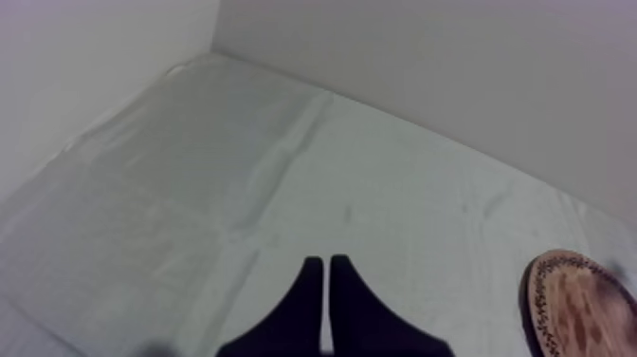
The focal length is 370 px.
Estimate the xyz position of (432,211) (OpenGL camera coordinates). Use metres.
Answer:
(0.143, -0.037, -0.444)

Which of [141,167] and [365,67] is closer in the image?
[141,167]

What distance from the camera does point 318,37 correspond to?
578mm

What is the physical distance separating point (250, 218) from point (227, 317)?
0.116m

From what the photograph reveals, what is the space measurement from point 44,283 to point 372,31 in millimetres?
555

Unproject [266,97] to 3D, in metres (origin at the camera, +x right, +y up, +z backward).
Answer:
(-0.081, 0.132, -0.561)

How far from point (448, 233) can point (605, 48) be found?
0.410m

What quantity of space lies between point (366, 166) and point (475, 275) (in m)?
0.200

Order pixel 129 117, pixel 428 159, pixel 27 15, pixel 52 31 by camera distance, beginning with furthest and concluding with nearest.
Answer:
1. pixel 428 159
2. pixel 129 117
3. pixel 52 31
4. pixel 27 15

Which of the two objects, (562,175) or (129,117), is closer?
(129,117)

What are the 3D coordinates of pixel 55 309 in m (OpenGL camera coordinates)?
(-0.225, -0.109, -0.240)

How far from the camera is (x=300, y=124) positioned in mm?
521

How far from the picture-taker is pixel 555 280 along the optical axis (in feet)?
1.236

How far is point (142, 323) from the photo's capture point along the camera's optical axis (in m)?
0.257

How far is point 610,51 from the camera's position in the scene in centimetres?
42.3

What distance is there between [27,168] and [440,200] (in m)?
0.522

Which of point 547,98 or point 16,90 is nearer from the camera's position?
point 16,90

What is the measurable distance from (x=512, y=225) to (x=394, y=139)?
8.67 inches

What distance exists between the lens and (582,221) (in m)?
0.514

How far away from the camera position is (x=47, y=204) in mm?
316

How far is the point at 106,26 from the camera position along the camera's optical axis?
37.8 cm

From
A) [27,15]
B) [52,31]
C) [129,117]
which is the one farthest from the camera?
[129,117]

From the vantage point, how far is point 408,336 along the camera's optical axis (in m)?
0.064
